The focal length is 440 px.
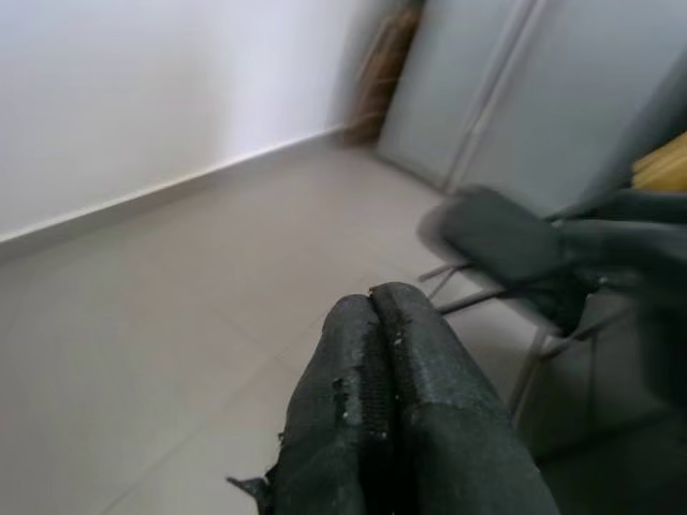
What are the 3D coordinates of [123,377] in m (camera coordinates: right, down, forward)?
(-0.461, 0.249, 0.901)

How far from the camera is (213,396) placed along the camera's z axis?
3.038 ft

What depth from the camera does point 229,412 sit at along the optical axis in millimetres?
911

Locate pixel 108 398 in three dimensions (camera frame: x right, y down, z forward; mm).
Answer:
(-473, 282, 865)

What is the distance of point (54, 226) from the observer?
1.086 m

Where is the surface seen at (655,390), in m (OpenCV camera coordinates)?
(0.587, 0.254, 0.829)

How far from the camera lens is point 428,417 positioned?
0.115 m

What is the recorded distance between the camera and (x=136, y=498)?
2.547 ft

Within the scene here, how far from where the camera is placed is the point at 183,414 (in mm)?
882

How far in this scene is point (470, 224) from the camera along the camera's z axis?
0.990 m

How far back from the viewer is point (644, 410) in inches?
32.64

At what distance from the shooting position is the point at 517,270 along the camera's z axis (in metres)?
0.906
